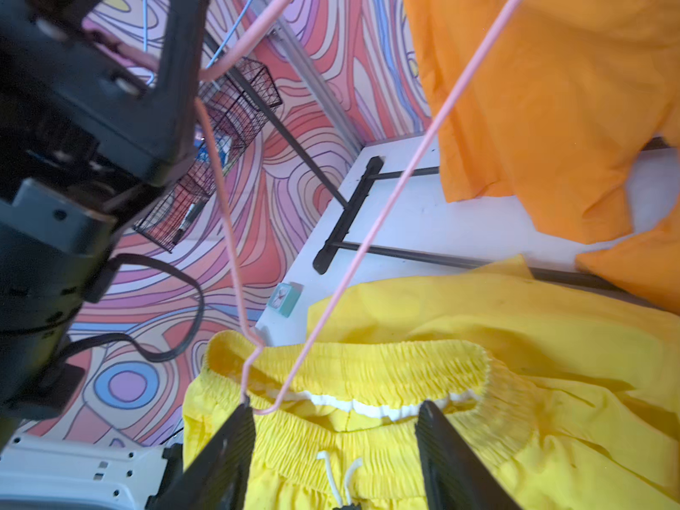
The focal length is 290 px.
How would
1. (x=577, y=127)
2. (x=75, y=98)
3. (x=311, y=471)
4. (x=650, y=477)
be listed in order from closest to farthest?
(x=75, y=98) → (x=650, y=477) → (x=311, y=471) → (x=577, y=127)

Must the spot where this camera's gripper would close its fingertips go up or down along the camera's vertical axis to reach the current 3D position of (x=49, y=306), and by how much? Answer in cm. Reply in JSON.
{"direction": "up", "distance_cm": 3.3}

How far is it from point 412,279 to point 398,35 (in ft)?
1.646

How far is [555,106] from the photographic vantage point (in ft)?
1.037

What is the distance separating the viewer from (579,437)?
0.567ft

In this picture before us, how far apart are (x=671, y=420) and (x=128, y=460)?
20.02 inches

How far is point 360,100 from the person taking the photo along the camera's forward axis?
761 millimetres

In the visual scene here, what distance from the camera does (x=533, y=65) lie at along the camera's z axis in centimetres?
29.7

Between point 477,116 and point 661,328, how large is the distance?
0.301 m

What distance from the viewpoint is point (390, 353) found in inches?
9.35

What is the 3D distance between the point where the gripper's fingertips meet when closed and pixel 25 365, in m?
0.128

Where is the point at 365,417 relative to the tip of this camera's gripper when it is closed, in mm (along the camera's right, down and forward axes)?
(22, 78, 146)

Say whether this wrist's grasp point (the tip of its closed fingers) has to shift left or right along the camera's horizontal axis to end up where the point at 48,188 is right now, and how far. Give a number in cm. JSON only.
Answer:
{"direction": "left", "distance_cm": 7.8}

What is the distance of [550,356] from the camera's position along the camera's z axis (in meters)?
0.211

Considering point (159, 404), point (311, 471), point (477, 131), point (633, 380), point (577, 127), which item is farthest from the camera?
point (159, 404)

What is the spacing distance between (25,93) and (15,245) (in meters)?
0.043

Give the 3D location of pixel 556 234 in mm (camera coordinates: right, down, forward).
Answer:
(279, -25, 370)

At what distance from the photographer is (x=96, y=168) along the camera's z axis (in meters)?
0.094

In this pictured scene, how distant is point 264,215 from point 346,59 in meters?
0.407

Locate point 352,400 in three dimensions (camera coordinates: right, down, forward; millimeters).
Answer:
(11, 118, 248)

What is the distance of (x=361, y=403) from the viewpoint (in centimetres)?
24.4

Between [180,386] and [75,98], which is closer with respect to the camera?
[75,98]

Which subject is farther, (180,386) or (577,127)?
(180,386)

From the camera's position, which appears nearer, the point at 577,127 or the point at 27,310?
the point at 27,310

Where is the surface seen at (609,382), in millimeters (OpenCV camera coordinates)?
(178, 78, 190)

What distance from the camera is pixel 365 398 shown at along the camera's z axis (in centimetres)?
24.2

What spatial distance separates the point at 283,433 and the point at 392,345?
0.116m
